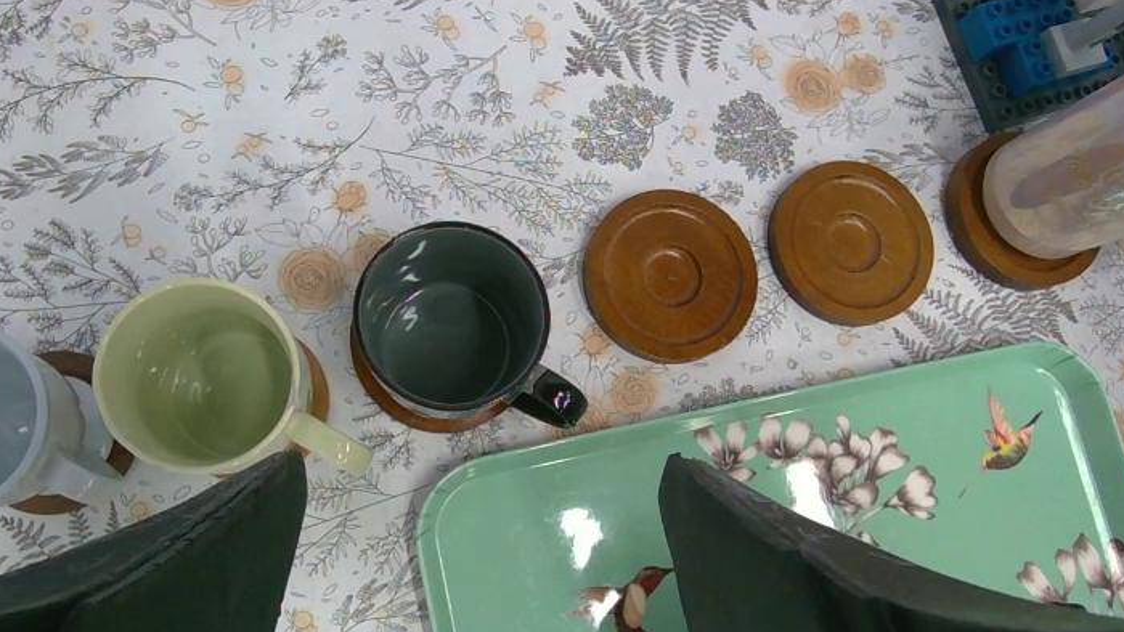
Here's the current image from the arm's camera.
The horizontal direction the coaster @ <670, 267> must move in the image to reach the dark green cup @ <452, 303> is left.
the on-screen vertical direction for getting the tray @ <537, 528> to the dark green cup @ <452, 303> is up
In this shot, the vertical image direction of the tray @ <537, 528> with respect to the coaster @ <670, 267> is down.
